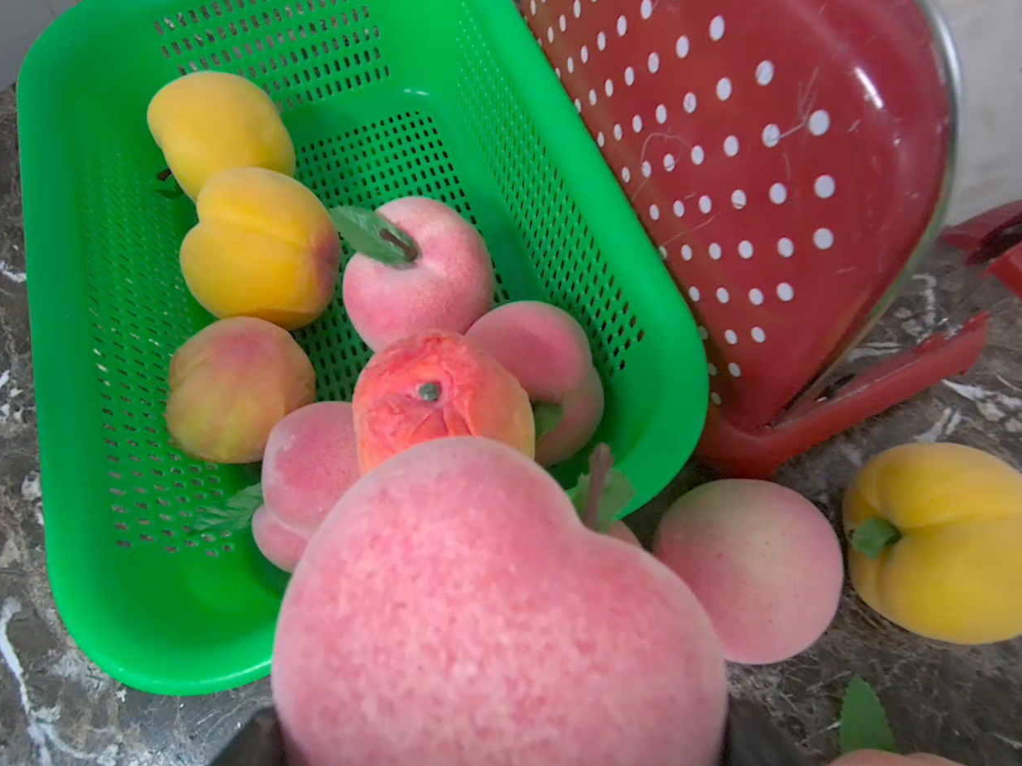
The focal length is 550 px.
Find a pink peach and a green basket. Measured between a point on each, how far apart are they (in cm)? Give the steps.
Pink peach: at (435, 293), depth ≈ 26.6 cm
Green basket: at (369, 22), depth ≈ 37.0 cm
Offset across the image ≈ 19.9 cm
Depth offset = 37.0 − 26.6 = 10.4 cm
Total distance = √(offset across the image² + depth offset²) = √(19.9² + 10.4²) = 22.5 cm
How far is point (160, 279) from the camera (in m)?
0.33
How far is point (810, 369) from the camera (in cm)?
21.8
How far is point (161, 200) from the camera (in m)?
0.36
